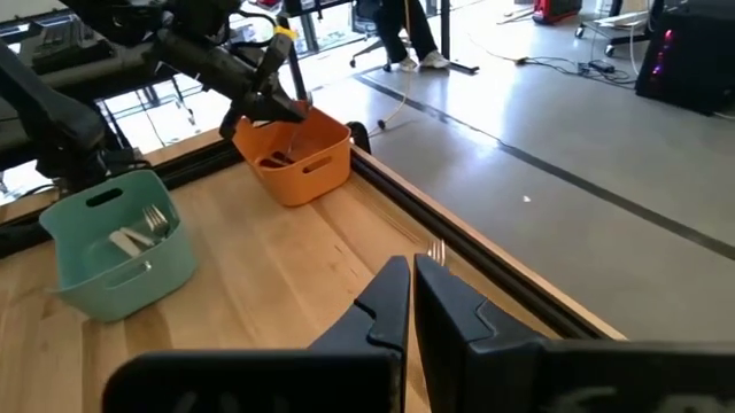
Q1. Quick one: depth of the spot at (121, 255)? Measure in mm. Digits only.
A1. 514

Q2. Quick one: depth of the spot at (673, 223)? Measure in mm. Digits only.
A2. 1554

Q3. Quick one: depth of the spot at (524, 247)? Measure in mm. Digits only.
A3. 1565

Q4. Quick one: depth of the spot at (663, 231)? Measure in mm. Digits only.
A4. 1524

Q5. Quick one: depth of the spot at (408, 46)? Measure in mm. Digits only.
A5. 3270

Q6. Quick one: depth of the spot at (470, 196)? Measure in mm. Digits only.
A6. 1858

